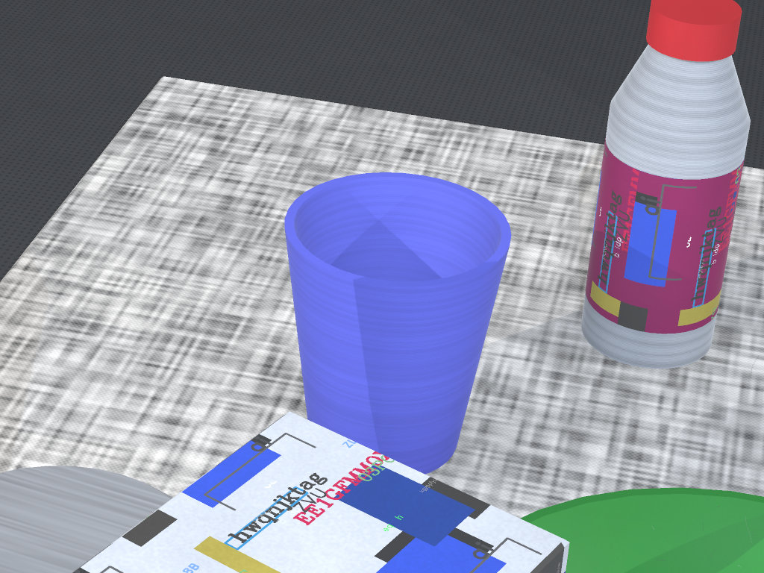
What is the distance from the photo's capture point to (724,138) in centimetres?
63.4

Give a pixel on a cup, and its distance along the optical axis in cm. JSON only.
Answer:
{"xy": [392, 333], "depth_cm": 57.5}

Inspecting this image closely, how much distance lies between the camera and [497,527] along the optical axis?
1.146ft

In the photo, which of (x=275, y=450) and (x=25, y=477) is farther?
(x=25, y=477)

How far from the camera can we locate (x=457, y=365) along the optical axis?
593 mm

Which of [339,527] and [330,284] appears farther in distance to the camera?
[330,284]

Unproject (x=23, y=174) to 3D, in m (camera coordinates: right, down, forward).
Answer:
(-0.430, -0.135, 2.285)

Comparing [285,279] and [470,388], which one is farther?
[285,279]

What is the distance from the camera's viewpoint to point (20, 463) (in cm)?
61.1

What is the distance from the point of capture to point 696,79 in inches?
24.70

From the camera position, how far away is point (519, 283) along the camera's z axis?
0.722 m

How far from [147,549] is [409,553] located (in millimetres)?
47

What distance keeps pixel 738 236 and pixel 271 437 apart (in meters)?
0.429

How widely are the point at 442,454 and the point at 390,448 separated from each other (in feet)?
0.071

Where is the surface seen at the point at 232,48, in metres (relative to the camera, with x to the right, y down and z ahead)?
(-0.206, -0.327, 2.618)

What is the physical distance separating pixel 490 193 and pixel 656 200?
14.6 cm

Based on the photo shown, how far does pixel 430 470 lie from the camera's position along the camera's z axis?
61.8cm

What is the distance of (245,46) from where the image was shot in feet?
8.619
